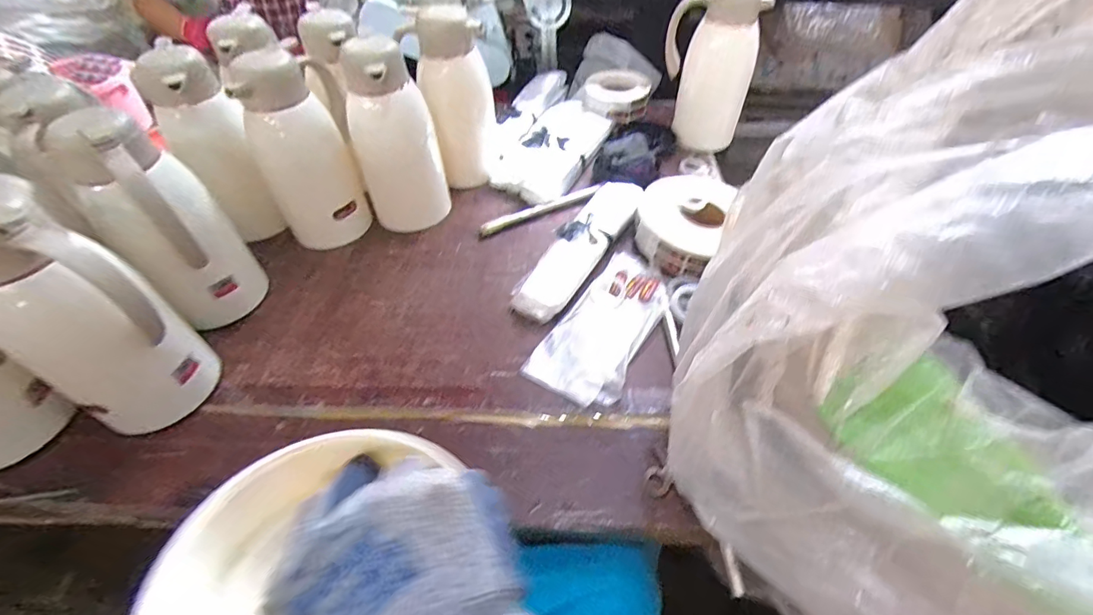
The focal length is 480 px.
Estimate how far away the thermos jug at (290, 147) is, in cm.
75.8
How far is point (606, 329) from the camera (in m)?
0.674
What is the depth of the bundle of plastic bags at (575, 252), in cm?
76.7
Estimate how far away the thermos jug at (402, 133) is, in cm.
78.1
